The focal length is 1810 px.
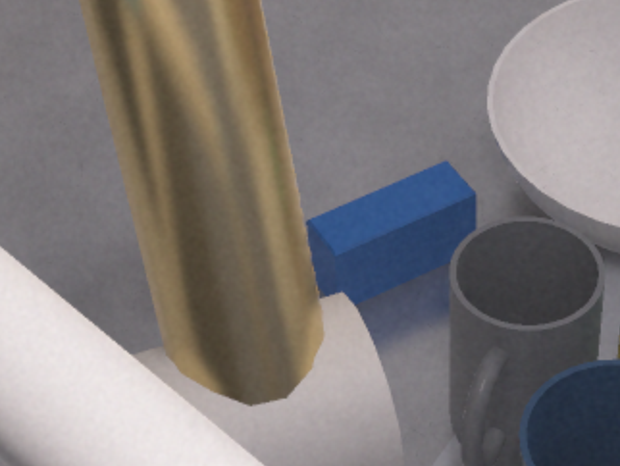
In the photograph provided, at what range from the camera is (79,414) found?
43.6 centimetres

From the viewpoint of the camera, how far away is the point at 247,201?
59.6 cm

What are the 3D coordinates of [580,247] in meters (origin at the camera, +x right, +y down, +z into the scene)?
(0.124, 0.007, 0.827)

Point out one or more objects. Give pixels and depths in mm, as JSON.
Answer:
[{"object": "mug", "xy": [511, 357], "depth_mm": 802}, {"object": "block", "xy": [391, 233], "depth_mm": 921}]

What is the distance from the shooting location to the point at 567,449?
0.79m

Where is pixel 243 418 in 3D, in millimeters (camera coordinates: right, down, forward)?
(-23, 64, 623)

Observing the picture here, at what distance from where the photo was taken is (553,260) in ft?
2.78

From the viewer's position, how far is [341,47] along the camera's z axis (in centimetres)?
108.9

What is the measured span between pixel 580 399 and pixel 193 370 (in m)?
0.21

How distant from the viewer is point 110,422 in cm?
43.4

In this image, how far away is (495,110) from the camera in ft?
3.14

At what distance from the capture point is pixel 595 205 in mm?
975
